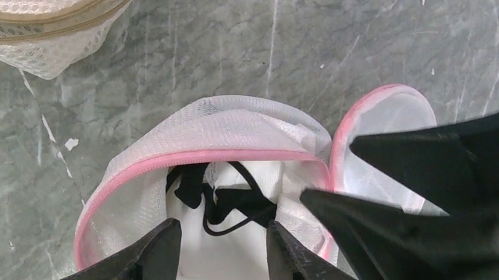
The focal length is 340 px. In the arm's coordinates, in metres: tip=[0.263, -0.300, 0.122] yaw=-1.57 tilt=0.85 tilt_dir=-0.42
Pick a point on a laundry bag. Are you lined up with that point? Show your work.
Laundry bag: at (38, 32)
Where the gripper would land if lowered vertically: (187, 204)
Offset right in the picture ~ -0.073 m
Offset up in the picture ~ 0.091 m
Picture right, in the arm's axes = (cos(yaw), sin(yaw)) = (cos(-1.57), sin(-1.57)) = (0.001, -1.000)
Picture up, in the arm's axes = (-sin(yaw), cos(yaw)) = (1.000, 0.001)
Move = offset right * picture right + offset up * picture up = -0.073 * (0.001, -1.000) + 0.091 * (1.000, 0.001) = (0.091, 0.073) m
Goal = tip + move = (0.263, -0.300) + (0.091, 0.073) = (0.354, -0.227) m
Distance to move = sqrt(0.091**2 + 0.073**2) = 0.117 m
Lined up (within 0.02 m)? 0.117 >= 0.02, so no
